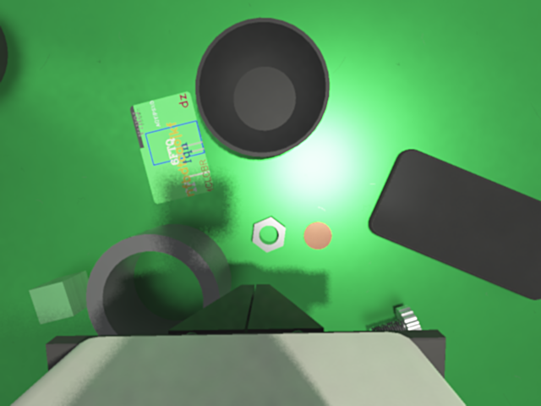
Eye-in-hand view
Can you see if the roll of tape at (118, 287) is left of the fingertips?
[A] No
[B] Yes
[B] Yes

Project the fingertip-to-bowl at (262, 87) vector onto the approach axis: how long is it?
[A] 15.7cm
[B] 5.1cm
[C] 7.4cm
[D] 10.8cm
[D] 10.8cm

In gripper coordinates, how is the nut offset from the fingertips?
0.6cm to the right, then 0.4cm up, then 10.0cm forward

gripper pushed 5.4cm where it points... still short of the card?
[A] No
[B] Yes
[B] Yes

